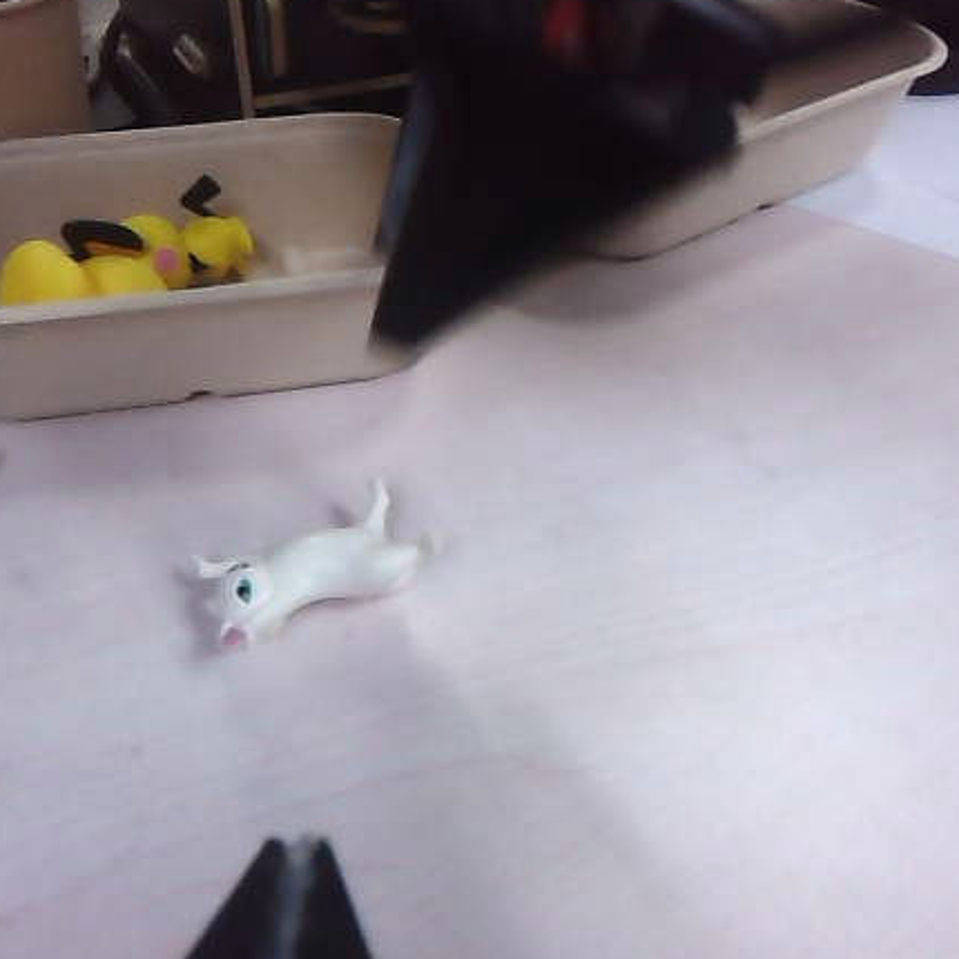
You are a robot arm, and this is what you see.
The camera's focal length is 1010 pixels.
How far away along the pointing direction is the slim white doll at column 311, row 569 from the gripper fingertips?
Around 15.0 cm.
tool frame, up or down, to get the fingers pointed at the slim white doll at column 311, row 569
Down.
